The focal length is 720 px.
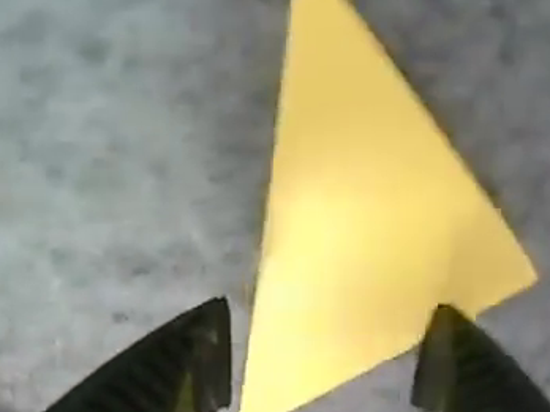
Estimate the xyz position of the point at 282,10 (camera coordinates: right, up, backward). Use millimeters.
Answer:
(1, 31, -113)

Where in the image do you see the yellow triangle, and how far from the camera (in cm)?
(361, 191), 12.9 cm

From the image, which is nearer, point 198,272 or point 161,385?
point 161,385

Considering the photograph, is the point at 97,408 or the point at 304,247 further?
the point at 304,247

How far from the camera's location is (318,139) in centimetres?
12.4

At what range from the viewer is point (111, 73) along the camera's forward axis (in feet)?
0.389

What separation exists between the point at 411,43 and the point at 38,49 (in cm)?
6.1

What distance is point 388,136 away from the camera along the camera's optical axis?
0.124 m

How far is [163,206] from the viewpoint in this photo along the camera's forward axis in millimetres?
131

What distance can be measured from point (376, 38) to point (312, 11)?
0.037 ft

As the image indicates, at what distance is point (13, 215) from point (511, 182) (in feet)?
0.297

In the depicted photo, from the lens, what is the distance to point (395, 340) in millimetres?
146

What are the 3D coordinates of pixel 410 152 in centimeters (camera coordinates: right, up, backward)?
(2.3, 0.9, -12.5)

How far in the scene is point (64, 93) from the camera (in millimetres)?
121

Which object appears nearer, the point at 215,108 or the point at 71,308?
the point at 215,108

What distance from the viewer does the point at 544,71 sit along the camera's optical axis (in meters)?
0.116

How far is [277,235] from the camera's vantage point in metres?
0.134

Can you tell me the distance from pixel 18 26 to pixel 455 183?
79 millimetres
